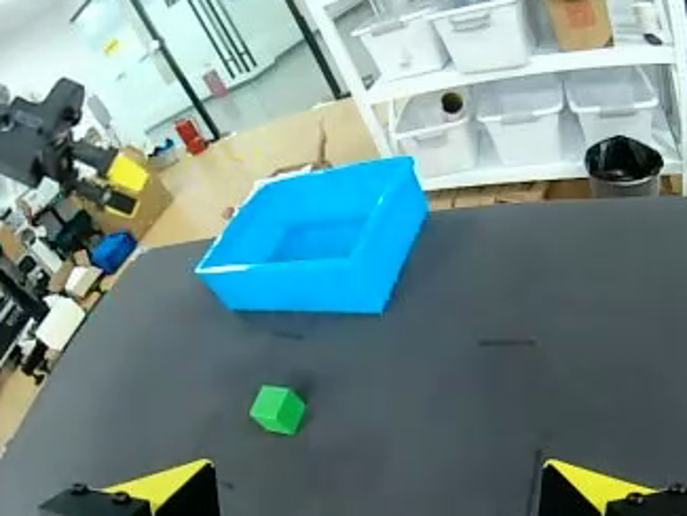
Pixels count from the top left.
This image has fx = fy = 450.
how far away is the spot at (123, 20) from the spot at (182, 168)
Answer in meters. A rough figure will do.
Around 1.75 meters.

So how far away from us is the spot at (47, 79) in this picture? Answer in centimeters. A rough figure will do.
Around 369 centimeters.

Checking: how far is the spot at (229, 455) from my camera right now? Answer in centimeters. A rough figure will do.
Around 37 centimeters.

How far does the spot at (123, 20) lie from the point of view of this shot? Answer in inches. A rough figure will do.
Around 144 inches.

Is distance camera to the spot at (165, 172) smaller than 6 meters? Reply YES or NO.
YES.

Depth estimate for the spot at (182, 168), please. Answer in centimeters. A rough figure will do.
Around 405 centimeters.

